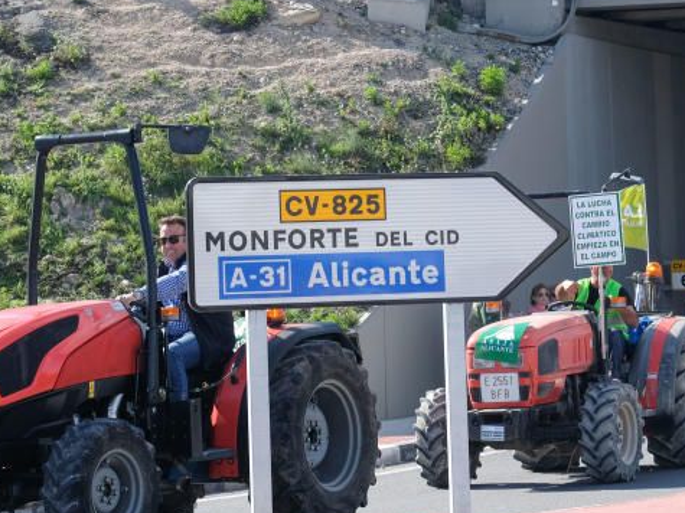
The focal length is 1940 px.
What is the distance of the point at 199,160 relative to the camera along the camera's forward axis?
27.5m

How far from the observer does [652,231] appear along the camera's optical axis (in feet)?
111

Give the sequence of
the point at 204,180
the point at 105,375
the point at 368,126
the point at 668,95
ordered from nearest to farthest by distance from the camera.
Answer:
the point at 204,180, the point at 105,375, the point at 368,126, the point at 668,95

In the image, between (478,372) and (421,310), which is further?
(421,310)

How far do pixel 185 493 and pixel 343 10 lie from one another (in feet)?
65.2

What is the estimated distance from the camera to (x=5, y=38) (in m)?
30.5

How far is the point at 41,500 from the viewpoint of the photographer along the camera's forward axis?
40.5ft

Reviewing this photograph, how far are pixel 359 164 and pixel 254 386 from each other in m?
18.9

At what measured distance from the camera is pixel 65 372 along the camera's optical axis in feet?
38.9

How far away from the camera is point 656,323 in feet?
53.4

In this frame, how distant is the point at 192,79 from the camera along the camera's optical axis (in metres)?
29.9

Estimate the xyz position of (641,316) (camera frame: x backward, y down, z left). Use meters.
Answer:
(-16.90, 0.52, -2.61)

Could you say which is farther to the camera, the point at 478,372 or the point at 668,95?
the point at 668,95

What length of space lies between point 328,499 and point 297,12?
19129mm

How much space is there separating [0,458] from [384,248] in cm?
355

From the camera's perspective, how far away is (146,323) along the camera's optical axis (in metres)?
12.4

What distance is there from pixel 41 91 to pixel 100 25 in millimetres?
2208

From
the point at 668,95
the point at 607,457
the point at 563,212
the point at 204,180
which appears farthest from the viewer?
the point at 668,95

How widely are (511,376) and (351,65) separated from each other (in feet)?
53.3

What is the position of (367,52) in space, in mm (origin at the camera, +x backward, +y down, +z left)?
(-31022, -3268, -391)

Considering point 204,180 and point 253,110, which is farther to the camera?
point 253,110

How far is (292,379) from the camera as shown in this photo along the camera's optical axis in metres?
12.6

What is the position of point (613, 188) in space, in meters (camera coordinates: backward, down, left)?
(-24.43, -0.86, -3.43)
